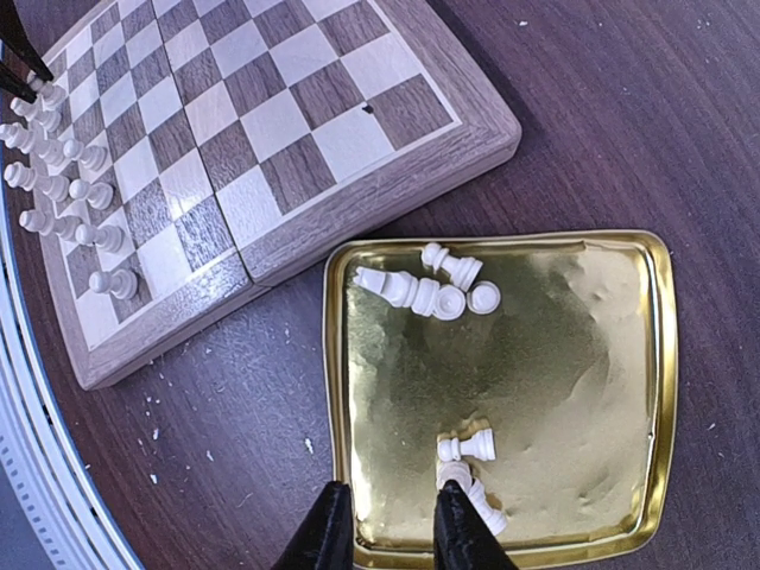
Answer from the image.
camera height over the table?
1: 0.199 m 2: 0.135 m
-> 1
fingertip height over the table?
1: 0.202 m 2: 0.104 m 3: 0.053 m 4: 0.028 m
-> 2
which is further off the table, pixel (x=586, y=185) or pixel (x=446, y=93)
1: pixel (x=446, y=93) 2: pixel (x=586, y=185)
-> 1
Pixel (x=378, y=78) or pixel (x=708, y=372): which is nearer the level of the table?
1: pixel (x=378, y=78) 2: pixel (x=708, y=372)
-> 2
